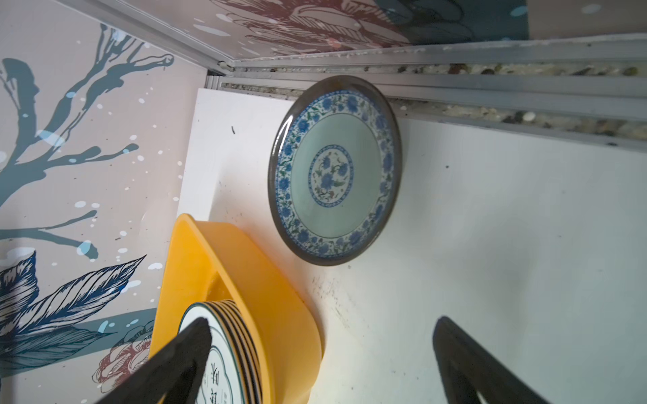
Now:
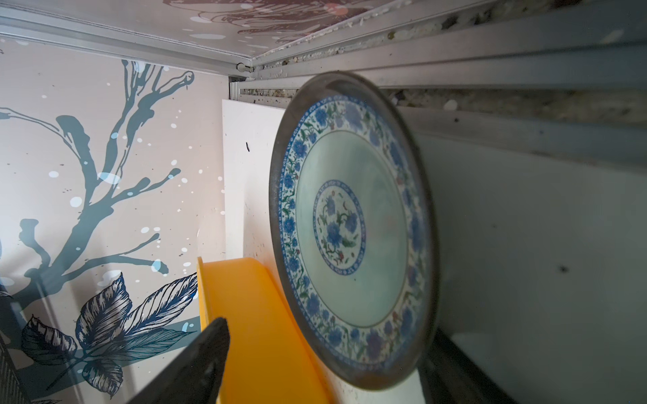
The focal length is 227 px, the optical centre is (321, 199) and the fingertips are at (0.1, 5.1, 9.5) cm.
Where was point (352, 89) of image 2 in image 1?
[358, 86]
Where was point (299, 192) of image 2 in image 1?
[297, 157]
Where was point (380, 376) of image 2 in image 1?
[361, 247]
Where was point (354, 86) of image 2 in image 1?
[360, 84]
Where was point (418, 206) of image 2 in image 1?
[390, 146]
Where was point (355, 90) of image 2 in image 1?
[361, 86]
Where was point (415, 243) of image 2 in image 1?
[385, 168]
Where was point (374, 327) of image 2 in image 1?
[355, 229]
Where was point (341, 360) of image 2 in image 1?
[330, 257]
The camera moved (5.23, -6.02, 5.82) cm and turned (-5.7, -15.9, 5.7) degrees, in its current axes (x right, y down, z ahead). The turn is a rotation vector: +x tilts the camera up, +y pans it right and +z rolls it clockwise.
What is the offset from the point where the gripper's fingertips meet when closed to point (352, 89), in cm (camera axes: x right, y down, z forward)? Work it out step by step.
Same point in image 1: (358, 86)
Lens distortion: small
Without the rotation = (358, 86) rotated by (5.7, 15.9, -5.7) degrees = (417, 38)
Parallax in x = 417 − 352 = 65 px
Pixels from centre = 417 − 321 = 96 px
Depth = (focal length × move right − pixels from centre × move ahead) / parallax = (227 × 5.23 − 96 × 5.82) / 65 = (1187.21 − 558.72) / 65 = 628.49 / 65 = 9.7 cm
Right of the camera ≈ 1.3 cm
Down from the camera ≈ -4.4 cm
Offset = (right, down, depth) − fingertips = (1.3, -4.4, 9.7) − (0.1, 5.1, 9.5) = (1.2, -9.5, 0.2) cm
Would the fingertips close on that exact spot? no
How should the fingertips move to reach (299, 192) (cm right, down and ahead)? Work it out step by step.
Same point in image 1: (297, 157)
Lens distortion: small, but non-square pixels can throw off triangulation
Estimated depth ≈ 17.7 cm
Right of the camera = (x − centre x) × depth / focal length = (299 − 321) × 17.7 / 227 = -1.7 cm
Down from the camera = (y − centre y) × depth / focal length = (192 − 199) × 17.7 / 227 = -0.5 cm
Offset = (right, down, depth) − fingertips = (-1.7, -0.5, 17.7) − (0.1, 5.1, 9.5) = (-1.8, -5.6, 8.2) cm
Would the fingertips close on that exact spot? no
